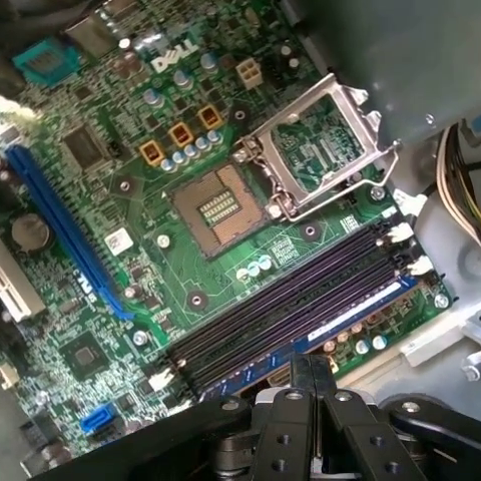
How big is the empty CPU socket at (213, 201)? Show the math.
Physical span ≈ 4.0 cm
Edge pixels: (200, 179), (238, 240)
Span in the image = √((238 − 200)² + (240 − 179)²) = 72 px
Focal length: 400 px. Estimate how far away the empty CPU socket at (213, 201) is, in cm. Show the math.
Depth = focal length × physical span ÷ span in the image = 400 × 4.0 ÷ 72 = 22.2 cm
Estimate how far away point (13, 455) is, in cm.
20.9
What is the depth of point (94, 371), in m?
0.23
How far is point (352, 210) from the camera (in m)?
0.22
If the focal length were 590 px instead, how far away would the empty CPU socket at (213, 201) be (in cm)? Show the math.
Depth = focal length × physical span ÷ span in the image = 590 × 4.0 ÷ 72 = 32.8 cm
